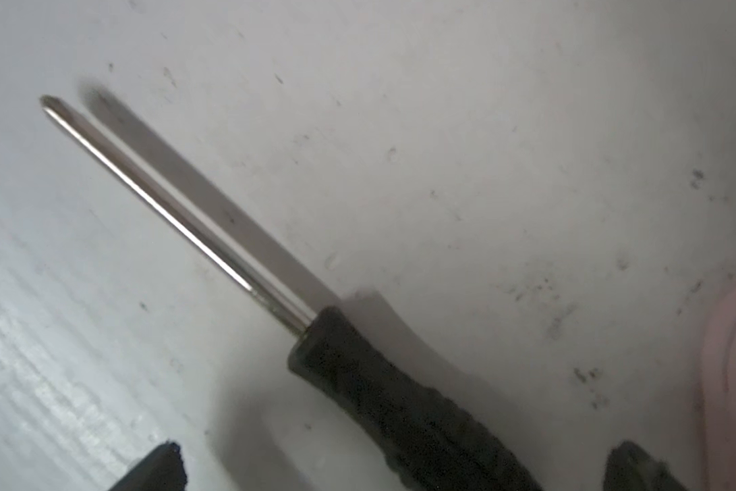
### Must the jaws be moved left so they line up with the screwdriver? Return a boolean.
False

